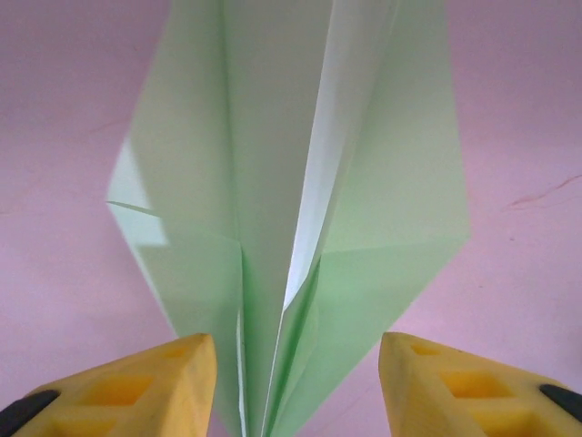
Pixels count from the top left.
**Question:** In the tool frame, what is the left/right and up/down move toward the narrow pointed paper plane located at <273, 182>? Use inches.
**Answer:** Left 0.3 inches; up 1.0 inches.

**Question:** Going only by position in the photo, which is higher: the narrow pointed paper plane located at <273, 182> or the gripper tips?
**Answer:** The narrow pointed paper plane located at <273, 182>.

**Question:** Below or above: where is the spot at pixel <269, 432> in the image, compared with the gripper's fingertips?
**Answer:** Below.

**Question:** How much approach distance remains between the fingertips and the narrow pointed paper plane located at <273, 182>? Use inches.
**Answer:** Roughly 2.3 inches.

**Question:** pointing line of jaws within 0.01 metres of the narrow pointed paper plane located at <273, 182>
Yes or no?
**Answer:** No.

